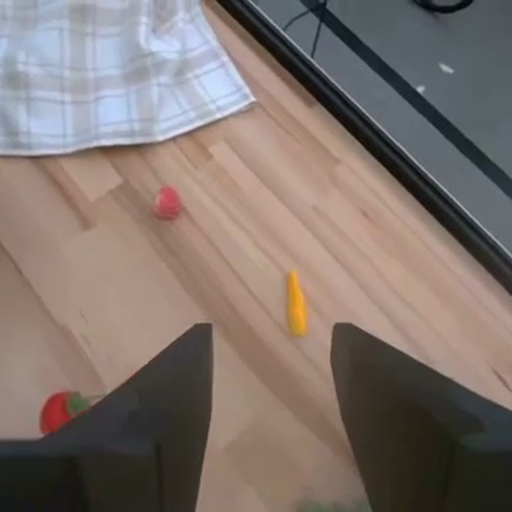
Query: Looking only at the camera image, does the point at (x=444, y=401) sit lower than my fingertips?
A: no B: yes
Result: B
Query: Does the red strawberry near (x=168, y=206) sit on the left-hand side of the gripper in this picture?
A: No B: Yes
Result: B
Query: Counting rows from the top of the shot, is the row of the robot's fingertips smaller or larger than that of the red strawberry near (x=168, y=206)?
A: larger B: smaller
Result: A
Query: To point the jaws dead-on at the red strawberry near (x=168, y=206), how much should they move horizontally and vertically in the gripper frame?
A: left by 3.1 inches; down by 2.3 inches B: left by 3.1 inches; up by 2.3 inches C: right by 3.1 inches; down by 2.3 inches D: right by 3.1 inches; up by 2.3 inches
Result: A
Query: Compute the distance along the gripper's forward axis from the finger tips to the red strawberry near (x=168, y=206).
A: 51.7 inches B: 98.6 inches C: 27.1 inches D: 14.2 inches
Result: D
